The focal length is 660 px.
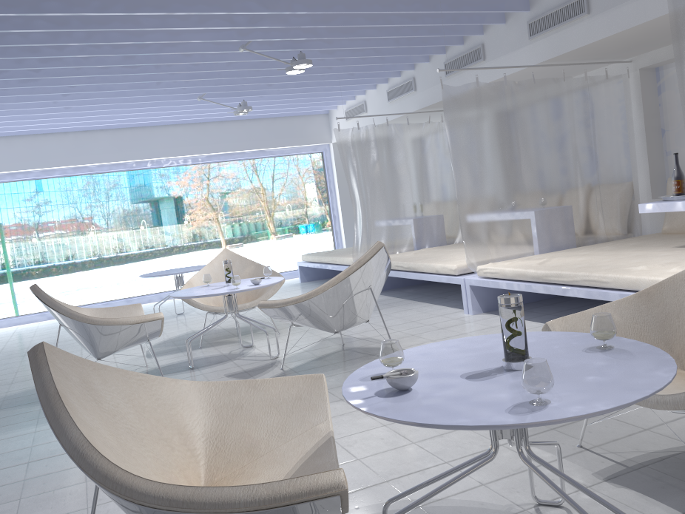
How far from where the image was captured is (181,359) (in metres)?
5.07

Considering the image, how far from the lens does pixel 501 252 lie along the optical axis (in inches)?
215

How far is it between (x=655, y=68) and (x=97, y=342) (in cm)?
524

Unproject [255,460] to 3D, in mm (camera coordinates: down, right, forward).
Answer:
(595, -254, 1934)

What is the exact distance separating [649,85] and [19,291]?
9144 millimetres

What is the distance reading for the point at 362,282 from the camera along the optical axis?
408 centimetres

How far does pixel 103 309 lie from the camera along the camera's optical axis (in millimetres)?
4918

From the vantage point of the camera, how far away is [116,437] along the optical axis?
168 cm

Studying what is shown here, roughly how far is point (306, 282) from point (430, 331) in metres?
4.58

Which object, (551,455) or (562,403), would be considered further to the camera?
(551,455)

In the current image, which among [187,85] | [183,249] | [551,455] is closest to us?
[551,455]

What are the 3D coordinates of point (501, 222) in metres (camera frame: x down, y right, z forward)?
(-0.28, 1.31, 5.38)

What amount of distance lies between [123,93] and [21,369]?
3.08 m

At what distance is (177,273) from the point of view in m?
6.94

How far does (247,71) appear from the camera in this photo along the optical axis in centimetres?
681

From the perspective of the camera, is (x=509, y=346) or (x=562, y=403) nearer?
(x=562, y=403)

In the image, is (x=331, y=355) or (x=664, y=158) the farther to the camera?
(x=664, y=158)

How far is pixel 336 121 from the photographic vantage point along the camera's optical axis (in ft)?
32.5

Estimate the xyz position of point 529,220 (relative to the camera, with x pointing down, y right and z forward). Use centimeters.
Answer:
(-31, 159, 554)

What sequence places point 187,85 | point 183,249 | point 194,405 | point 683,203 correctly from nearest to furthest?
point 194,405
point 683,203
point 187,85
point 183,249

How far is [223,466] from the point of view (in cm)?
194

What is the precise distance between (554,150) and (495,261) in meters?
1.13

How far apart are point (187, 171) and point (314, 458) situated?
32.2 feet
